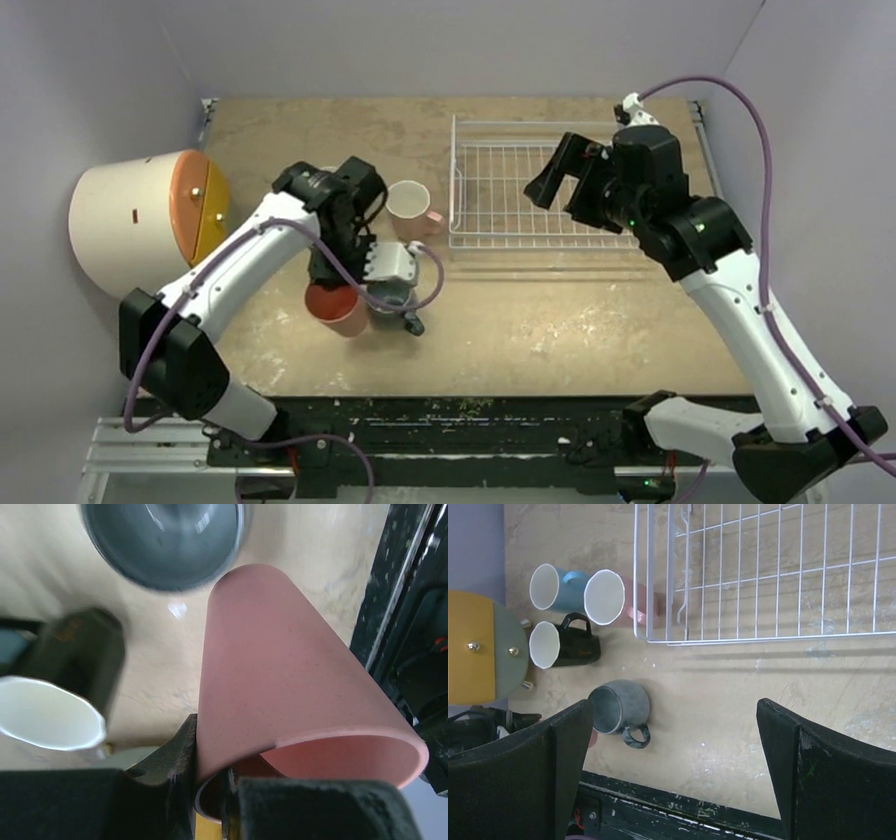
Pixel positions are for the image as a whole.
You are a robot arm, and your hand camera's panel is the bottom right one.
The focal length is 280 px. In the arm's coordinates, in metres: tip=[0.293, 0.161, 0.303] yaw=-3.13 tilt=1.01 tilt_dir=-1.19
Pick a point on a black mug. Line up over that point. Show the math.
Black mug: pixel (571, 644)
Spot straight below the gripper: (777, 689)
Offset right in the picture ~ -0.332 m
Offset up in the picture ~ 0.079 m
Picture right, in the arm's axes = (cos(yaw), sin(yaw)) = (cos(-3.13), sin(-3.13)) = (-1.000, -0.012)
Picture up, in the arm's axes = (-sin(yaw), cos(yaw)) = (0.012, -1.000)
Move = offset right * picture right + offset up * picture up = -0.332 * (-1.000, -0.012) + 0.079 * (0.012, -1.000) = (0.333, -0.075) m
New position = tip + move = (0.293, 0.161) + (0.333, -0.075) = (0.626, 0.086) m
Distance to move = sqrt(0.333**2 + (-0.075)**2) = 0.341 m
Lined up already (within 0.02 m)? 0.341 >= 0.02, so no
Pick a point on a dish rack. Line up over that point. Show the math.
Dish rack: pixel (672, 574)
Spot straight below the gripper: (777, 689)
Offset right in the picture ~ -0.148 m
Offset up in the picture ~ 0.182 m
Picture right, in the arm's axes = (cos(yaw), sin(yaw)) = (cos(-3.13), sin(-3.13)) = (-1.000, -0.012)
Picture up, in the arm's axes = (-sin(yaw), cos(yaw)) = (0.012, -1.000)
Move = offset right * picture right + offset up * picture up = -0.148 * (-1.000, -0.012) + 0.182 * (0.012, -1.000) = (0.150, -0.180) m
New position = tip + move = (0.293, 0.161) + (0.150, -0.180) = (0.443, -0.019) m
Distance to move = sqrt(0.150**2 + (-0.180)**2) = 0.234 m
Lined up already (within 0.02 m)? 0.234 >= 0.02, so no
